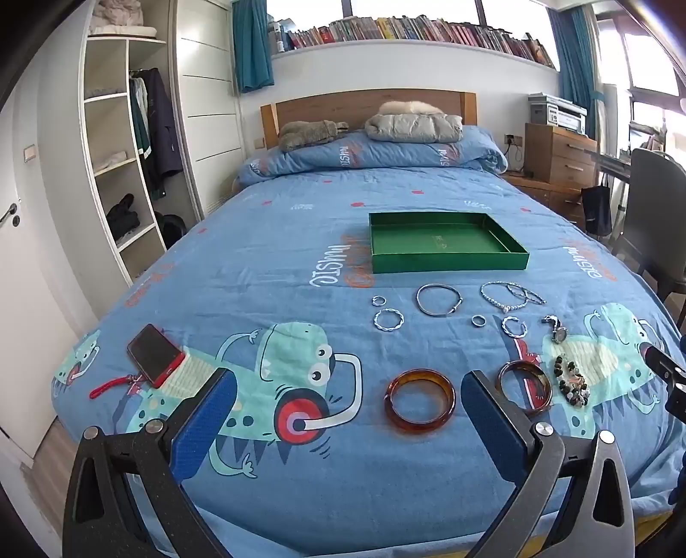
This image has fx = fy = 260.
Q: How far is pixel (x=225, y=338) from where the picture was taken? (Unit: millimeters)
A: About 363 millimeters
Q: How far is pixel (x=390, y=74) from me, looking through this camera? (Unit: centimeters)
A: About 137.6 centimeters
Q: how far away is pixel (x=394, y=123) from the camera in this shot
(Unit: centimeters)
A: About 120.4 centimeters
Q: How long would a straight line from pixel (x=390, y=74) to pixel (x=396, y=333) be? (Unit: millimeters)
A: About 1916 millimeters
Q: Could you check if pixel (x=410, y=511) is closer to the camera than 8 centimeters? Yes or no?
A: No
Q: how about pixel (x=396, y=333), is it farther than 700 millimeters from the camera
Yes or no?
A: No
